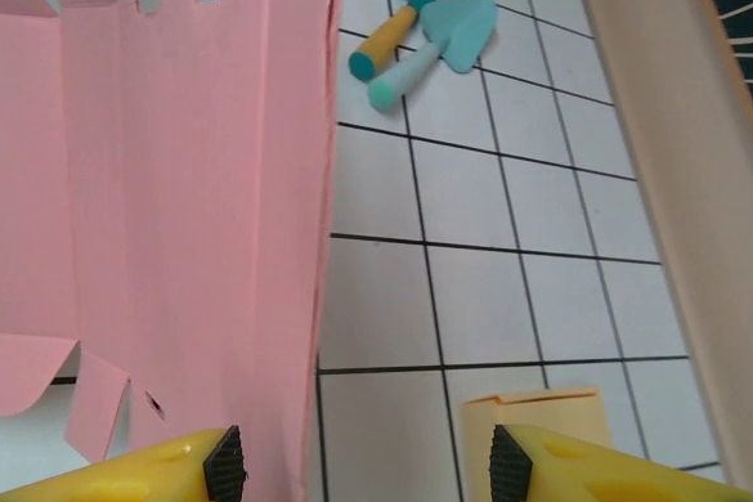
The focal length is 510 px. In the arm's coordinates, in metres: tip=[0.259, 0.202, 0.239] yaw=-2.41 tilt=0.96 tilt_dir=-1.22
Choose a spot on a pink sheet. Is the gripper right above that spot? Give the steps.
Pink sheet: at (138, 185)
Where the gripper would land: (176, 476)
Gap right in the image ≈ -0.045 m
Gap up in the image ≈ 0.089 m
Image right, in the arm's axes = (cos(yaw), sin(yaw)) = (cos(-2.41), sin(-2.41)) = (-0.744, -0.668)
Image up, in the arm's axes = (-sin(yaw), cos(yaw)) = (0.668, -0.744)
Move = gap right × image right + gap up × image up = -0.045 × (-0.744, -0.668) + 0.089 × (0.668, -0.744) = (0.093, -0.036) m
New position = tip + move = (0.259, 0.202) + (0.093, -0.036) = (0.352, 0.166) m
Distance to move = √(0.093² + (-0.036)²) = 0.100 m
Lined up (within 0.02 m)? 0.100 ≥ 0.02, so no
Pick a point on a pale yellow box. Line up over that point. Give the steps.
Pale yellow box: at (572, 412)
Where the gripper would land: (176, 476)
Gap right in the image ≈ 0.263 m
Gap up in the image ≈ 0.040 m
Image right, in the arm's axes = (cos(yaw), sin(yaw)) = (cos(-2.41), sin(-2.41)) = (-0.744, -0.668)
Image up, in the arm's axes = (-sin(yaw), cos(yaw)) = (0.668, -0.744)
Move = gap right × image right + gap up × image up = 0.263 × (-0.744, -0.668) + 0.040 × (0.668, -0.744) = (-0.169, -0.205) m
New position = tip + move = (0.259, 0.202) + (-0.169, -0.205) = (0.090, -0.003) m
Distance to move = √((-0.169)² + (-0.205)²) = 0.266 m
Lined up already (within 0.02 m)? 0.266 ≥ 0.02, so no
